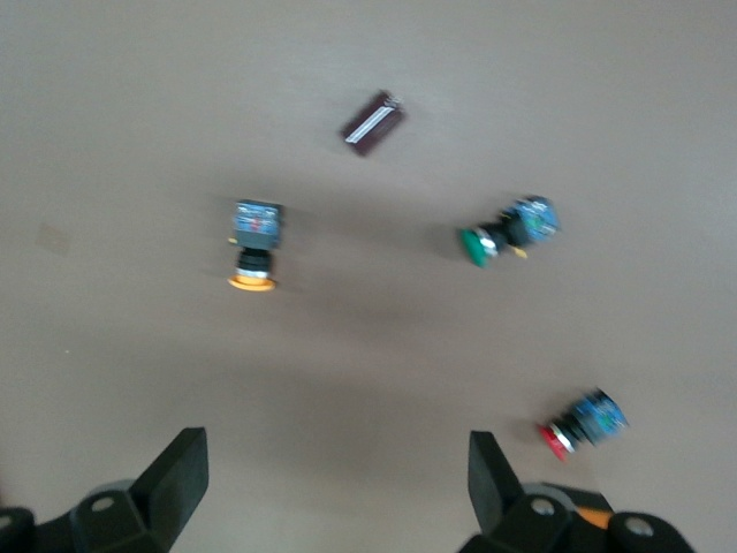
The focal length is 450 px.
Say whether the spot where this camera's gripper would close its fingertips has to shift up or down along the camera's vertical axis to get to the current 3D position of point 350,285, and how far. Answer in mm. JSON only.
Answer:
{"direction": "up", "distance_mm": 53}

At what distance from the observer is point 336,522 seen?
0.511 metres

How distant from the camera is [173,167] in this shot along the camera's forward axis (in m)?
0.399

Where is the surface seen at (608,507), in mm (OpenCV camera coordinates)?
(263, 254, 489)

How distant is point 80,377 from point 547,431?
48.9cm

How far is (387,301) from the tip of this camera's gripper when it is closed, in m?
0.275

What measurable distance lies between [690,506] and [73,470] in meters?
0.698

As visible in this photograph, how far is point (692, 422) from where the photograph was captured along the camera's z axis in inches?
18.62

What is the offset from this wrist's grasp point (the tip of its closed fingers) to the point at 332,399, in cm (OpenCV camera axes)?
(-3.0, 6.7, 30.2)

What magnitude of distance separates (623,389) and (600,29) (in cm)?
34.5

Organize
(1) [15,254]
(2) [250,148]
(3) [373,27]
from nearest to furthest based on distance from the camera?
1. (3) [373,27]
2. (2) [250,148]
3. (1) [15,254]

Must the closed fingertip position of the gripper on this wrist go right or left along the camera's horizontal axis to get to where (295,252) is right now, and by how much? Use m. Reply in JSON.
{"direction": "left", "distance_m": 0.061}

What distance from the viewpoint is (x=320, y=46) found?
37.1 centimetres

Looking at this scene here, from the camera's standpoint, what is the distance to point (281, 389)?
46.2 cm

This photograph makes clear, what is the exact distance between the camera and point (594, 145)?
0.393 m

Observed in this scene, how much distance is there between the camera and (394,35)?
14.50 inches

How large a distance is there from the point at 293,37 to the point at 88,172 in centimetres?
22.0

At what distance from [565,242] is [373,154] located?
19.7cm

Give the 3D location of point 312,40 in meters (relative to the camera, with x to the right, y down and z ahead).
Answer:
(-0.049, -0.198, 0.370)

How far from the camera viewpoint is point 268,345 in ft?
1.470

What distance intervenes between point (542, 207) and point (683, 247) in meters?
0.154

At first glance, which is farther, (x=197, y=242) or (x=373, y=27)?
(x=197, y=242)

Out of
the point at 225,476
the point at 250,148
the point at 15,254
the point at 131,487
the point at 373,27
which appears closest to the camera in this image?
the point at 131,487

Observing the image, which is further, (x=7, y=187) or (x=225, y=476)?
(x=225, y=476)

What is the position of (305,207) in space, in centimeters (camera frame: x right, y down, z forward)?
(-6.0, -6.5, 41.0)

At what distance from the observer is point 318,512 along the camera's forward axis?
1.663 feet

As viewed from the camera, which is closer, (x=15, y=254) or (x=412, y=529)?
(x=15, y=254)
